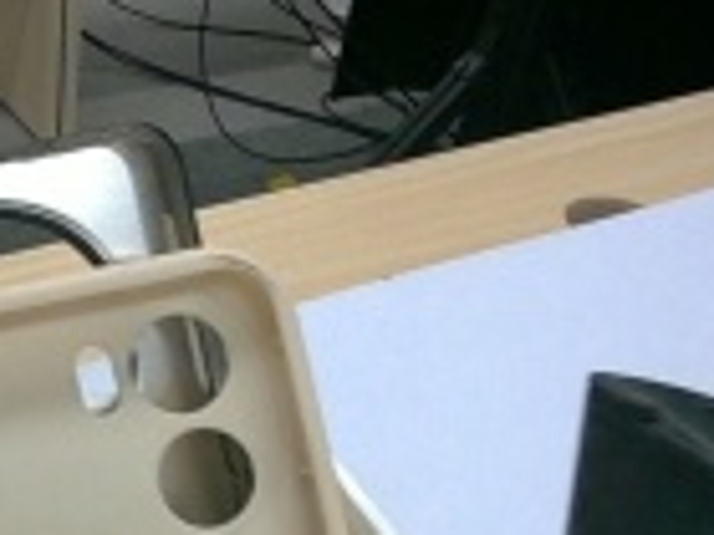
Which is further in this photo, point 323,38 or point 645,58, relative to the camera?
point 323,38

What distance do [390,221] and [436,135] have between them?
1151 mm

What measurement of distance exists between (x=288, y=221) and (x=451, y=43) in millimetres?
1185

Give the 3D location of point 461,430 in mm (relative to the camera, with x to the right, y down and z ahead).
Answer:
(32, 53, 371)

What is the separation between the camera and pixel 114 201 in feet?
0.637

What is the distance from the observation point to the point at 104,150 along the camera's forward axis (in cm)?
19.3

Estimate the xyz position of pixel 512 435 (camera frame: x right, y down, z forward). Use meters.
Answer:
(0.048, 0.054, 0.374)

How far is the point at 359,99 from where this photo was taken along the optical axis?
178.7 centimetres

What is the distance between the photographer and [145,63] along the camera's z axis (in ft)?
6.760

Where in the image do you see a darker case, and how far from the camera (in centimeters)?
(17, 211), 18.6 centimeters

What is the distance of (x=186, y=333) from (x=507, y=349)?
22.7 centimetres

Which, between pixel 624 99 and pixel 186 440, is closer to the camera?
pixel 186 440

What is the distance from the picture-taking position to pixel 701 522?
0.089 m

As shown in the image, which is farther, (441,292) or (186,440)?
(441,292)

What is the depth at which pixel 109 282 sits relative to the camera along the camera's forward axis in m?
0.187

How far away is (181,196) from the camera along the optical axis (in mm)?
200

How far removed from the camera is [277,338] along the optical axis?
201 millimetres

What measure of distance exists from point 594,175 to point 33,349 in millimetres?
427
